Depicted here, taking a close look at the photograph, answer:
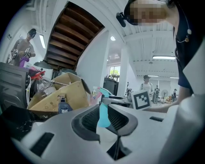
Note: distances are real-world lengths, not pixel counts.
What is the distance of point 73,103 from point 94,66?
0.910 meters

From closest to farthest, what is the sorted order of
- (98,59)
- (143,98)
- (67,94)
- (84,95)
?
(143,98)
(67,94)
(84,95)
(98,59)

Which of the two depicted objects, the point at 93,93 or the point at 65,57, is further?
the point at 65,57

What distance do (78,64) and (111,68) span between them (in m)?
3.623

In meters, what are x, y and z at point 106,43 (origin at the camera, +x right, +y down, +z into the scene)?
(0.076, -0.888, 0.977)

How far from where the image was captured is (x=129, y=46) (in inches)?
68.04

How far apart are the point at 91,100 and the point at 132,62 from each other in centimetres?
349.3

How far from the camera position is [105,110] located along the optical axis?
19.9 centimetres

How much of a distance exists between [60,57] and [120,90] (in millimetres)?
2456

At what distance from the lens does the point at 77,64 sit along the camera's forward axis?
2.041m

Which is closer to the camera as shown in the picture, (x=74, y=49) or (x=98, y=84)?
(x=98, y=84)

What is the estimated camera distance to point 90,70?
118.2cm

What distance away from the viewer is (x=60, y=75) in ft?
1.992

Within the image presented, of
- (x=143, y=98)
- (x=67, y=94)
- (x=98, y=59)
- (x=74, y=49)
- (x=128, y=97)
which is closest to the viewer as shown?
(x=143, y=98)

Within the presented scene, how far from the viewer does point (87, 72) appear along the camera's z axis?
4.163 ft

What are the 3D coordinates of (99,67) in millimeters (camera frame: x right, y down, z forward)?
(-73, -285, 979)

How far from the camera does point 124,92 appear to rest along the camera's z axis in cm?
136.7

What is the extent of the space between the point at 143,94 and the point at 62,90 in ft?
1.533

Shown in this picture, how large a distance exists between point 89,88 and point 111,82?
0.564 meters

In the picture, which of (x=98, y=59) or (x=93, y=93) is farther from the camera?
(x=98, y=59)

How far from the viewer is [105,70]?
980 mm

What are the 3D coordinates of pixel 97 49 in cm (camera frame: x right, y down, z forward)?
(-15.8, -87.5, 117.7)

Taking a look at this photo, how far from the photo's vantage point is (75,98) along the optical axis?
36.5cm
